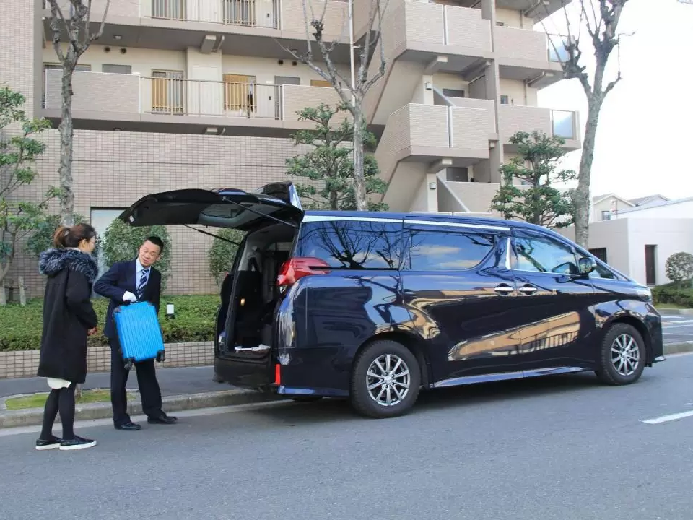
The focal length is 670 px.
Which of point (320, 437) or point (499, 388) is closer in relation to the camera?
point (320, 437)

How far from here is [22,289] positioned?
12.4 metres

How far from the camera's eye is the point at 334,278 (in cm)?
634

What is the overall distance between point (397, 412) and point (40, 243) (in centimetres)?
862

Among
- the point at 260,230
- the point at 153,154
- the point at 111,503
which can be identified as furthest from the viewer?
the point at 153,154

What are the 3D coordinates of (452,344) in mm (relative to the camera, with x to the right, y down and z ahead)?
(1076, 863, 6855)

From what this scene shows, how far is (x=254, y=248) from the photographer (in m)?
7.36

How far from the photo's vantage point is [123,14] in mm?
17062

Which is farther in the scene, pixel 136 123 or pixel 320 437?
pixel 136 123

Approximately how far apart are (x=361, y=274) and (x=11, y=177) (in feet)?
29.0

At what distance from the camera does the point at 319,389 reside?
20.5 feet

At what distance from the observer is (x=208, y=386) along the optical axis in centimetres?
823

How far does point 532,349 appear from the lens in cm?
734

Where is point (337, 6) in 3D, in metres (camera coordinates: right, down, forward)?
(-0.26, -7.23, 19.25)

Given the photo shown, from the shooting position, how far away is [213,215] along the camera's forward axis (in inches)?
287

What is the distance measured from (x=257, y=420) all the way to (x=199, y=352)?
3607mm

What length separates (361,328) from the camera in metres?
6.39

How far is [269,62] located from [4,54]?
24.8ft

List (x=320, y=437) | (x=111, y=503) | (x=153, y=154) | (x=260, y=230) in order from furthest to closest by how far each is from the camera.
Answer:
(x=153, y=154) > (x=260, y=230) > (x=320, y=437) > (x=111, y=503)

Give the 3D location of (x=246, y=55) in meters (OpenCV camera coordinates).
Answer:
(-2.89, -5.92, 19.47)

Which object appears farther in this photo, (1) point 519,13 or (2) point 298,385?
(1) point 519,13

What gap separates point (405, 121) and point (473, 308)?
11.3m

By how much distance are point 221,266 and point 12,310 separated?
4282 millimetres
